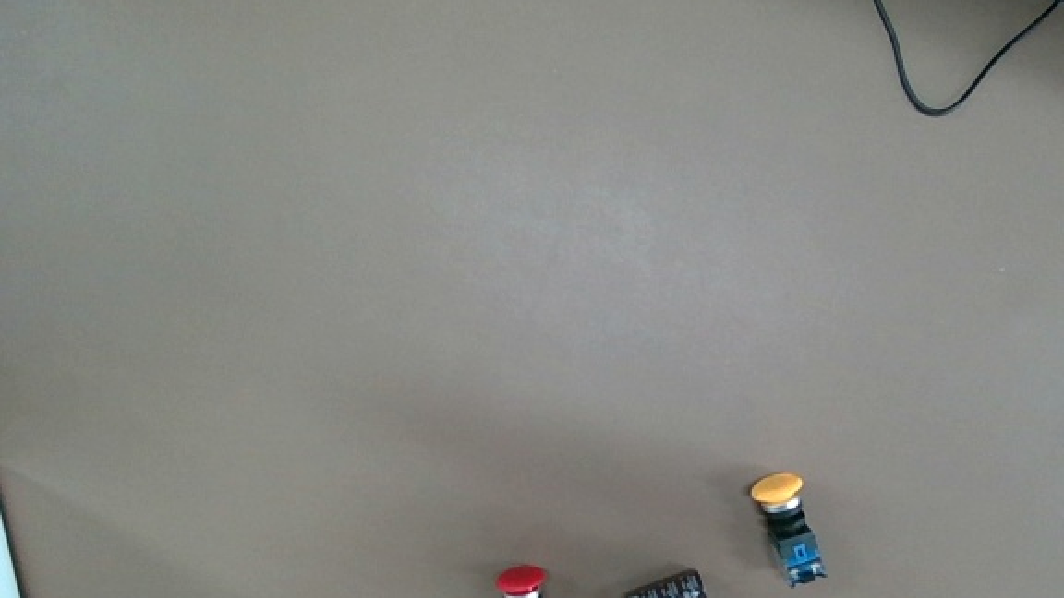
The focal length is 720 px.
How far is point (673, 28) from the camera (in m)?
0.529
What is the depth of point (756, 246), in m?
0.545
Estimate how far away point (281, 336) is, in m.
0.554
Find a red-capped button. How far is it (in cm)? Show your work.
Location: (523, 580)
Edges: (497, 580), (544, 580)
Apparent size = 544 - 497 = 47 px
True size ≈ 3.6 cm
Depth = focal length · true size / apparent size = 720 · 3.6 / 47 = 55.1 cm
